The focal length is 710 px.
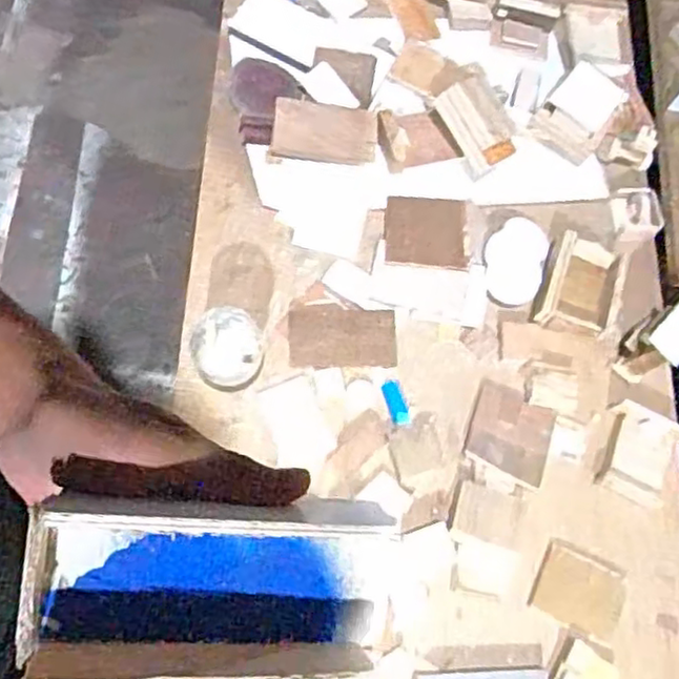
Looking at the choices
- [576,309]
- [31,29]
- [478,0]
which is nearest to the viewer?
[576,309]

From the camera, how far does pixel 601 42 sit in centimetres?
89.9

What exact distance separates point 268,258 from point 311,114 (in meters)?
0.168

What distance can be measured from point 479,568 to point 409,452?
124 mm

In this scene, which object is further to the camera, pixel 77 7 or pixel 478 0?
pixel 77 7

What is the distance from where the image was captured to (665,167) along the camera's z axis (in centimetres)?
84.0

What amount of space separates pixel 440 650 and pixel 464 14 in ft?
2.379

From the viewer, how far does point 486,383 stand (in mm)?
737

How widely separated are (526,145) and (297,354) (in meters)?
0.370

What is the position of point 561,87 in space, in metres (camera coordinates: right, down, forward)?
(0.246, -0.278, 0.788)

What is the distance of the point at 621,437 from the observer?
0.722m

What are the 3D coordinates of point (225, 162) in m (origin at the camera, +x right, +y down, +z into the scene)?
(-0.125, -0.194, 0.781)

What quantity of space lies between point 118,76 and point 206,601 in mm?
1761

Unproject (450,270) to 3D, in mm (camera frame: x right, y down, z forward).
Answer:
(118, -73, 758)

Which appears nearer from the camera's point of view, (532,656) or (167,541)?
(167,541)

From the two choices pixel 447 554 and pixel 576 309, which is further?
pixel 576 309

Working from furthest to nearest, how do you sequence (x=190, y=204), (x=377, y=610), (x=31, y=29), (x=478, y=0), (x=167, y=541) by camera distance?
1. (x=31, y=29)
2. (x=190, y=204)
3. (x=478, y=0)
4. (x=377, y=610)
5. (x=167, y=541)

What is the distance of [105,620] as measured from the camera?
0.269 meters

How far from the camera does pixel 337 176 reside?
0.785 m

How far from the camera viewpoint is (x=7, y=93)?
5.660ft

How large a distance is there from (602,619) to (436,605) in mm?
152

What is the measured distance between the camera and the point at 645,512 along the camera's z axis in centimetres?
70.2

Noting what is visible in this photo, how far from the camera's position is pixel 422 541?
662 millimetres
